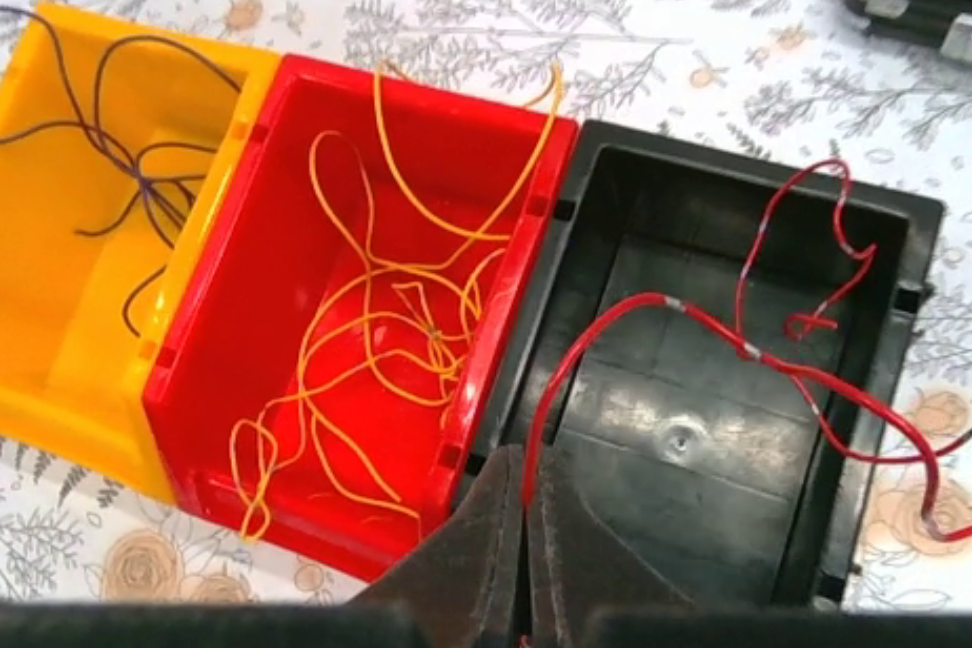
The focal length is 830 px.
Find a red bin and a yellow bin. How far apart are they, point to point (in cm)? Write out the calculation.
Red bin: at (362, 495), depth ≈ 34.6 cm
Yellow bin: at (13, 297), depth ≈ 36.0 cm
Gap across the image ≈ 17.8 cm
Depth gap = 36.0 - 34.6 = 1.4 cm
Straight-line distance = sqrt(gap across the image^2 + depth gap^2) = sqrt(17.8^2 + 1.4^2) = 17.9 cm
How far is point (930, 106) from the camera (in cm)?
34.2
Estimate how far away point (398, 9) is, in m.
0.401
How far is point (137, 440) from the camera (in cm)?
31.5
